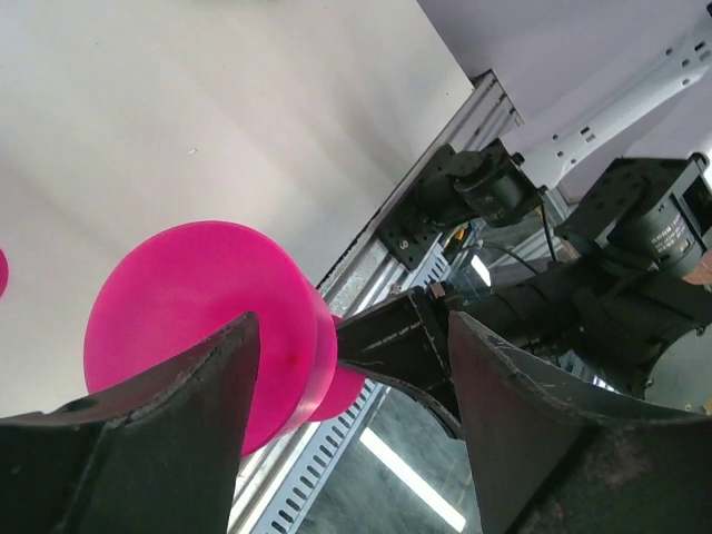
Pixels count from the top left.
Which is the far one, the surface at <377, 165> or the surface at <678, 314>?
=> the surface at <377, 165>
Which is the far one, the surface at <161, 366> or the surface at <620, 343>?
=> the surface at <620, 343>
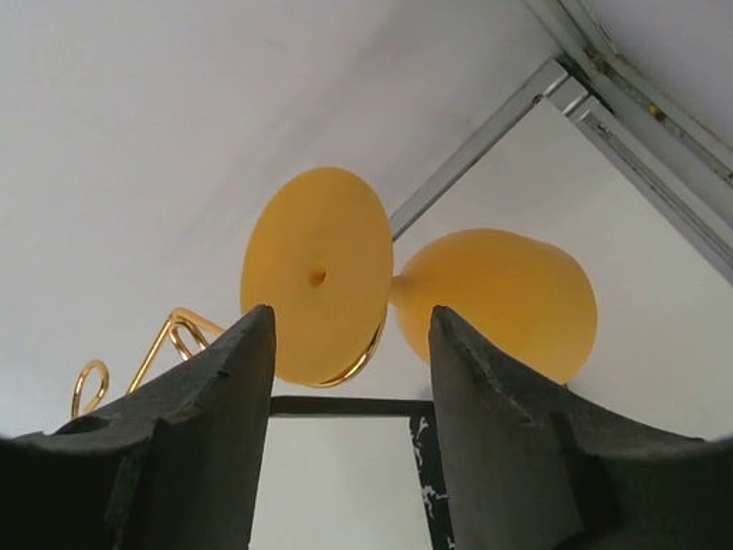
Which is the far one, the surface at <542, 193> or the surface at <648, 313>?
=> the surface at <542, 193>
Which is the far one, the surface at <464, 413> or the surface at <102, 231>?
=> the surface at <102, 231>
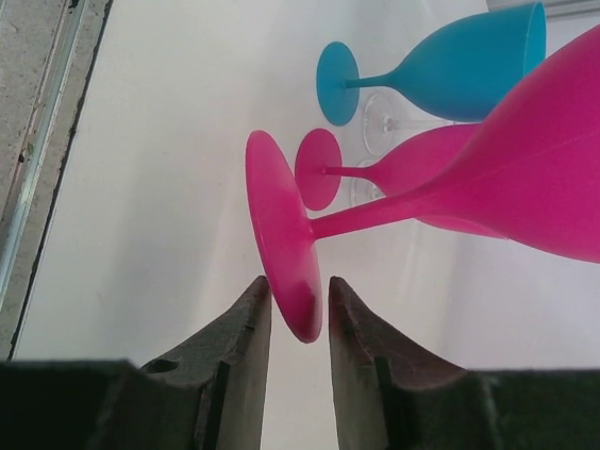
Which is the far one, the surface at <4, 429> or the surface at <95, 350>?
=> the surface at <95, 350>
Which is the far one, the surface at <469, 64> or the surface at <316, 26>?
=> the surface at <316, 26>
